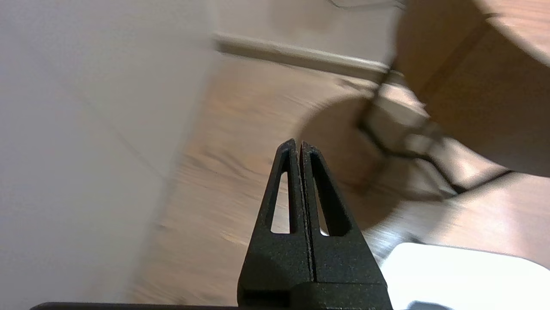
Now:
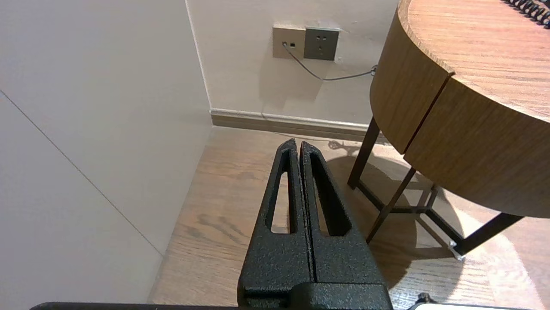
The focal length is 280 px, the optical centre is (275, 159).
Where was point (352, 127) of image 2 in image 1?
[365, 65]
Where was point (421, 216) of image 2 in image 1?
[418, 161]
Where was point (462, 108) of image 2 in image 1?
[498, 57]
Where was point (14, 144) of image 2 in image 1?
[6, 66]
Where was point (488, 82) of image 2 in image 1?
[537, 28]
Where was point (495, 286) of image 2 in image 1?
[482, 231]
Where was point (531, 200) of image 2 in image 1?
[543, 160]
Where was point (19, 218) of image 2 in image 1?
[24, 145]
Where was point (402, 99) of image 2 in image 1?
[431, 40]
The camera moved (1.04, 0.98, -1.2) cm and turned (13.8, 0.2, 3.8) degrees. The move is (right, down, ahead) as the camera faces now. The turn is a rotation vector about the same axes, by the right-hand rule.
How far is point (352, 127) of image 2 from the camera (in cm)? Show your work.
In image 1: (365, 65)
Lens distortion: small
With the camera's turn undone = (365, 65) rotated by (-13.8, -0.2, -3.8) degrees = (355, 130)
Parallax in x = 355 - 352 = 3 px, too small to triangulate
Estimated depth ≈ 89.1 cm
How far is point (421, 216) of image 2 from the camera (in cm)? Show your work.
In image 1: (418, 161)
Lens distortion: small
With the camera's turn undone = (418, 161) rotated by (-13.8, -0.2, -3.8) degrees = (423, 220)
Parallax in y = 220 - 216 = 4 px, too small to triangulate
Estimated depth ≈ 77.3 cm
